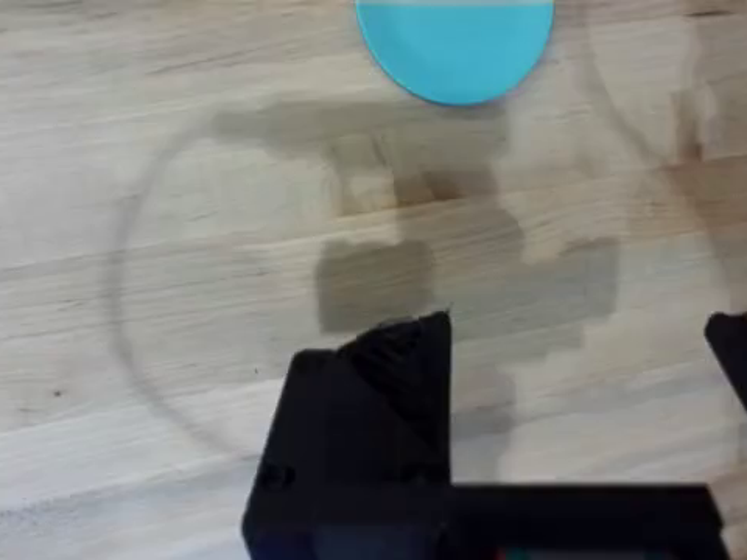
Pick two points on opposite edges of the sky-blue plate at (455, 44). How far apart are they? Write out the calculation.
Actual size ~ 10.1 cm
Opposite edges: (369, 52), (542, 52)
Size in pixels = 542 - 369 = 173 px
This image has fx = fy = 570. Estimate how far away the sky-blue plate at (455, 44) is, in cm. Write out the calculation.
Depth = focal length * actual size / size in pixels = 570 * 10.1 / 173 = 33.3 cm
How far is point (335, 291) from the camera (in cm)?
34.6
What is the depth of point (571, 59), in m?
0.347
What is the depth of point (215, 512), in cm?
35.6
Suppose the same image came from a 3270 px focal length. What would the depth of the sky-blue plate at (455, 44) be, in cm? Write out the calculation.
Depth = focal length * actual size / size in pixels = 3270 * 10.1 / 173 = 190.9 cm
